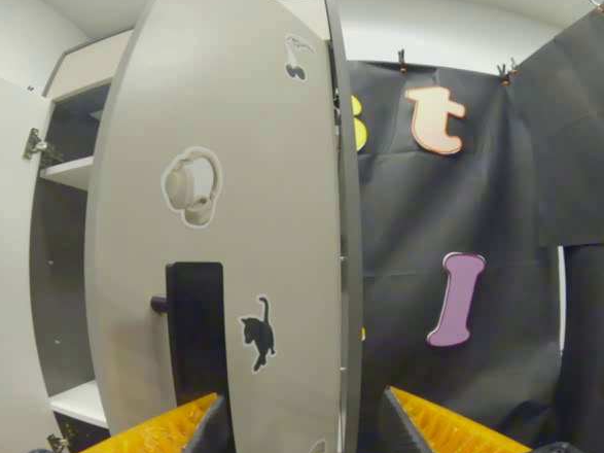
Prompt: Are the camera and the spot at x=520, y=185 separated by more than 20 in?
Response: yes

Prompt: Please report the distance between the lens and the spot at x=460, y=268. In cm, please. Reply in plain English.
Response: The spot at x=460, y=268 appears at a camera distance of 85.2 cm.

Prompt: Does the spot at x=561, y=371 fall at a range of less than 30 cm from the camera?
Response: no

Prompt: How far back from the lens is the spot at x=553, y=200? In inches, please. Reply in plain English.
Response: Relative to the camera, the spot at x=553, y=200 sits at a depth of 28.6 in.

